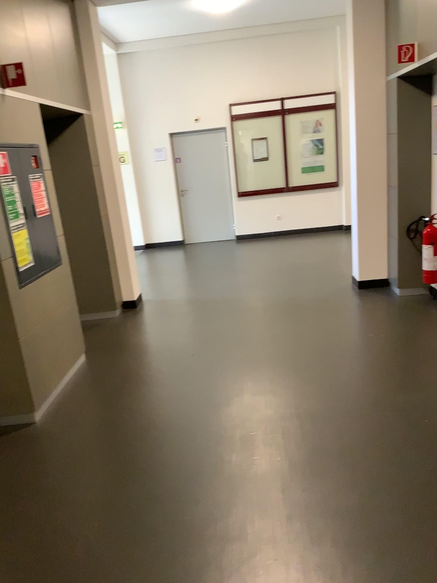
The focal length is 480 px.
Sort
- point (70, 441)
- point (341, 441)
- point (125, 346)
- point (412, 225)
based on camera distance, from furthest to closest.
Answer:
point (412, 225) > point (125, 346) > point (70, 441) > point (341, 441)

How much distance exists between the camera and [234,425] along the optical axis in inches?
114

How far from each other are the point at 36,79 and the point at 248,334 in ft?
8.83

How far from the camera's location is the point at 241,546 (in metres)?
2.01

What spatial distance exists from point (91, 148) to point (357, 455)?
377 centimetres

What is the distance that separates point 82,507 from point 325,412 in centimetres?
147

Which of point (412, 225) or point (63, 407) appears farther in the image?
point (412, 225)

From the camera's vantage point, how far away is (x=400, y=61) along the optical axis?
3.93 metres

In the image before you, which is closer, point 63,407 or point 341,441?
point 341,441

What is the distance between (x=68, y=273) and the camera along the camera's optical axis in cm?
405

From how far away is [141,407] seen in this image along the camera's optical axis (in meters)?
3.21

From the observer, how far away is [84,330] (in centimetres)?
480

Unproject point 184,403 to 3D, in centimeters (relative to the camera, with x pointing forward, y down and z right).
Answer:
(321, 78, -22)

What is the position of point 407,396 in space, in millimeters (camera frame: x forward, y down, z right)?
(3008, 690, 1180)

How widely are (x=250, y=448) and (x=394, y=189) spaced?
3091 millimetres

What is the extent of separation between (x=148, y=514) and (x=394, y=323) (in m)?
2.78

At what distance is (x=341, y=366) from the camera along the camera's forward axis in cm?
351

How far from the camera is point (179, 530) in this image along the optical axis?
212cm

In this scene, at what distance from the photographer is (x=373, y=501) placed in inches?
85.9

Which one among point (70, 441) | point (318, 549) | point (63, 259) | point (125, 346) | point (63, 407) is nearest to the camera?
point (318, 549)

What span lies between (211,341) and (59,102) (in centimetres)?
244

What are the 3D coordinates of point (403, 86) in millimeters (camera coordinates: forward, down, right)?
(4414, -1809, 1690)

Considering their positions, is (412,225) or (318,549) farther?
(412,225)
